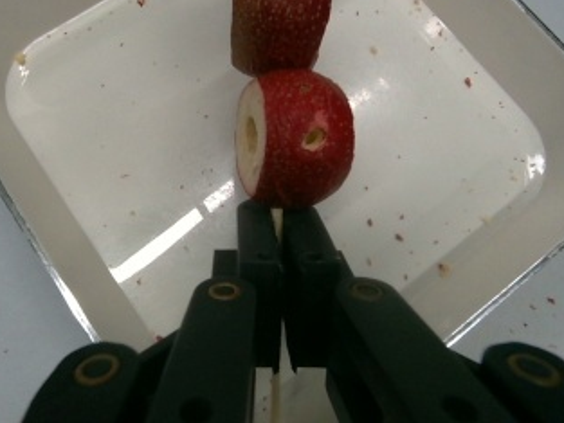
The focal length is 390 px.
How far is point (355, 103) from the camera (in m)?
0.12
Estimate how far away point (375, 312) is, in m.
0.07
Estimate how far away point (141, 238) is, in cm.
11.3
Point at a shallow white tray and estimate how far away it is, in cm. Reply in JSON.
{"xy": [92, 83], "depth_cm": 12.2}
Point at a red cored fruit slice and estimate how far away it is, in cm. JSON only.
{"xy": [294, 130], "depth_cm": 8.2}
